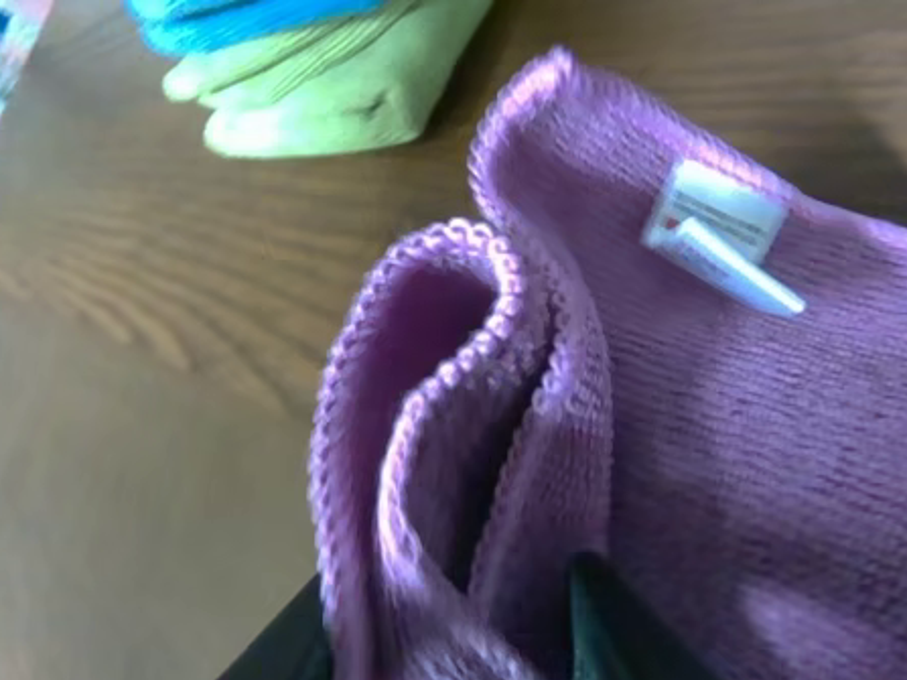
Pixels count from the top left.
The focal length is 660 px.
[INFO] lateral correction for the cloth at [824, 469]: right
